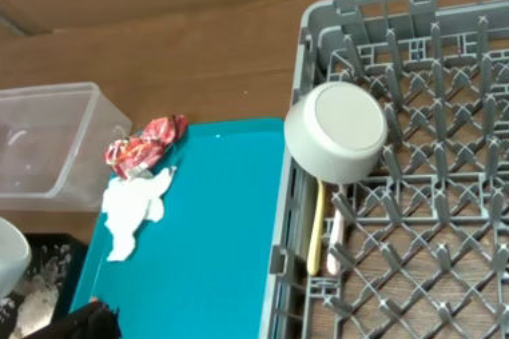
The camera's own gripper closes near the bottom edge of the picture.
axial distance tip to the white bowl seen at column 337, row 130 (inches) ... 14.0
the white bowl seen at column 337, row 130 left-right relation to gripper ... right
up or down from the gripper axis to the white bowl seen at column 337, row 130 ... down
